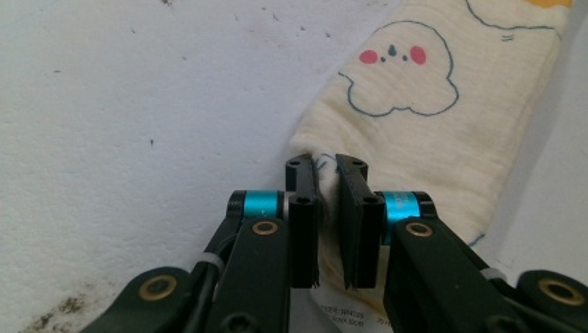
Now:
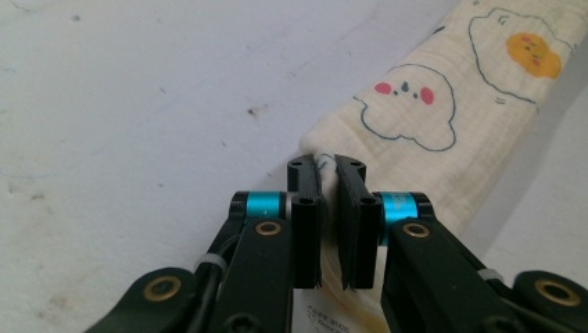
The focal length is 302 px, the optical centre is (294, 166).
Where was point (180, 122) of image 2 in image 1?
[84, 13]
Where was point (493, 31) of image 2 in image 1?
out of view
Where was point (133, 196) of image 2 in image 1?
[25, 83]
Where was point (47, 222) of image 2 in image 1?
out of view
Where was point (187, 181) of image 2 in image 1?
[91, 67]
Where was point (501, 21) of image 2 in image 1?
out of view
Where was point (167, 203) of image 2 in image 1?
[66, 89]
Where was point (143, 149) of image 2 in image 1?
[37, 38]
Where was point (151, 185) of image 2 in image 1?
[48, 72]
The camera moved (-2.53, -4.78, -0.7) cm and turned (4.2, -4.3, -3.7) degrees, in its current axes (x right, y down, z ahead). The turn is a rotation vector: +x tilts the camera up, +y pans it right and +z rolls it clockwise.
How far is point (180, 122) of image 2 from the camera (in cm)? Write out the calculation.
In image 1: (84, 13)
Lens distortion: small
With the camera's turn undone = (84, 13) rotated by (-4.2, 4.3, 3.7) degrees = (131, 35)
Parallax in y = 35 - 122 = -87 px
Pixels from centre = 35 - 166 = -131 px
Depth = (focal length * move down - pixels from centre * move ahead) / parallax = (302 * (-4.78) - (-131) * (-0.7)) / (-87) = (-1443.56 - 91.7) / (-87) = -1535.26 / (-87) = 17.6 cm
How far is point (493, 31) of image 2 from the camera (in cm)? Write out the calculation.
In image 1: out of view, so can't triangulate
Depth: about 18.4 cm
